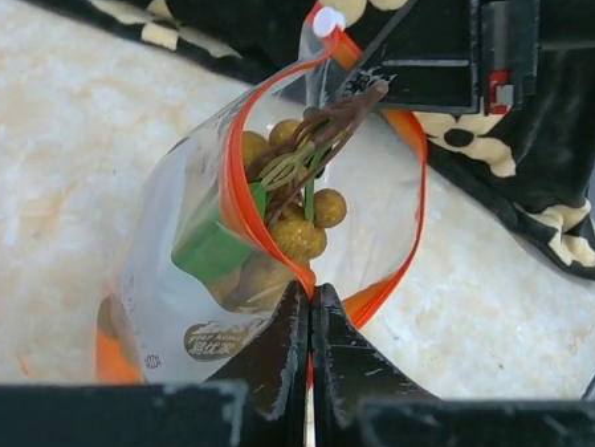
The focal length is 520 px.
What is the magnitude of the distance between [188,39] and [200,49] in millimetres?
18

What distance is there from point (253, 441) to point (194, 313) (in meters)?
0.14

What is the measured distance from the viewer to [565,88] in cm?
48.8

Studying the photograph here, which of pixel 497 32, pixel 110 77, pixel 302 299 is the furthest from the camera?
pixel 110 77

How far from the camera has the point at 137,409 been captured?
34 millimetres

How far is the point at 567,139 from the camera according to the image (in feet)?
1.70

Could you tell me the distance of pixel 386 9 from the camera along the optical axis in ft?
1.53

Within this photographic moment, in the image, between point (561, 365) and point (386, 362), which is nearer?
point (386, 362)

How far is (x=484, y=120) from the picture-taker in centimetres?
52.1

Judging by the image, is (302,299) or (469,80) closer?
(302,299)

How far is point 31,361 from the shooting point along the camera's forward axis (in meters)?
0.37

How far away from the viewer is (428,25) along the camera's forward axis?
0.24 meters

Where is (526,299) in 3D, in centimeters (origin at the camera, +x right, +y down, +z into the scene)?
(25.2, 8.3, 56.1)

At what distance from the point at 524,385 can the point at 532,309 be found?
89 millimetres

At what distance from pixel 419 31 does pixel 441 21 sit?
11 millimetres

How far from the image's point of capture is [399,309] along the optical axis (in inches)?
19.67

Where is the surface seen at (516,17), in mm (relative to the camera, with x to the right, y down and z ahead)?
(89, -84, 209)

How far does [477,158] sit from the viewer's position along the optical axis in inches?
22.13

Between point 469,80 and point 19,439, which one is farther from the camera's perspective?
point 469,80

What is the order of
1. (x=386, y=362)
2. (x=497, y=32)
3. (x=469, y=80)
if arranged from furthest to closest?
(x=469, y=80), (x=497, y=32), (x=386, y=362)

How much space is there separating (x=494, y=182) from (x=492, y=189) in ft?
0.05

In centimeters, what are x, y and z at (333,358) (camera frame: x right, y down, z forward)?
(0.6, 2.4, 9.0)

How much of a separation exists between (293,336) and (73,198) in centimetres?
39.2
